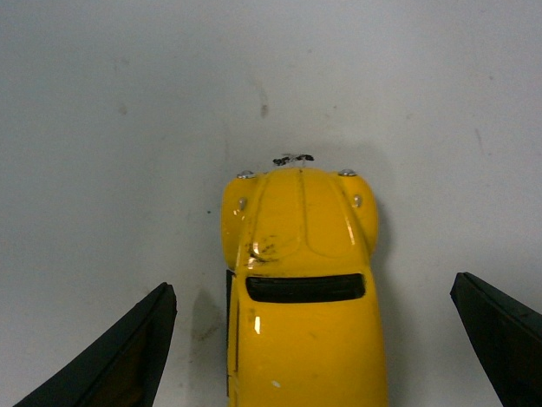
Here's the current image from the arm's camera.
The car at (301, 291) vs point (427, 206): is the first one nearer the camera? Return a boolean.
True
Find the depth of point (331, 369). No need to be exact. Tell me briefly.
Close to 8 centimetres.
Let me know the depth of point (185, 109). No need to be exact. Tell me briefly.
Maybe 13 centimetres.
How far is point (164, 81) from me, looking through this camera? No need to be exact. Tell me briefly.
Roughly 14 centimetres.
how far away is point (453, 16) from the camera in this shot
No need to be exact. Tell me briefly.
I'd say 15 centimetres.
